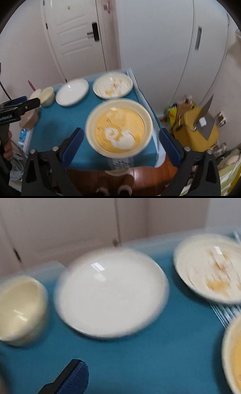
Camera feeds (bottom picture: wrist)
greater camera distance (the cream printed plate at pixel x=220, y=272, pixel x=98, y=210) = pixel x=98, y=210
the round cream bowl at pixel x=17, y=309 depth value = 380 mm
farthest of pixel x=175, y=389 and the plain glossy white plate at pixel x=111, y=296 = the plain glossy white plate at pixel x=111, y=296
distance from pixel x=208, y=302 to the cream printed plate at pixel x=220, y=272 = 73 mm
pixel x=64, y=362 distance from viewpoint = 337 mm
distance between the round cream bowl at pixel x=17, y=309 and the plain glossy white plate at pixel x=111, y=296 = 192 mm
